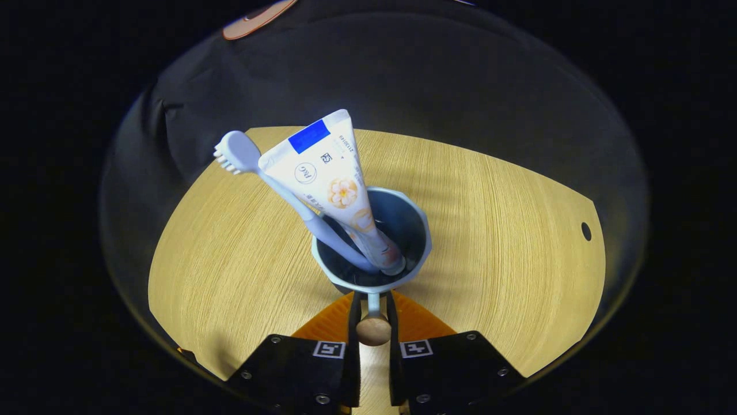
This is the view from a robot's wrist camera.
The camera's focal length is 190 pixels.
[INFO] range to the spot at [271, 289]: 8.2 inches
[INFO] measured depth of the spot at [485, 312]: 7.2 inches
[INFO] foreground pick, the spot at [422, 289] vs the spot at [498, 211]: the spot at [422, 289]
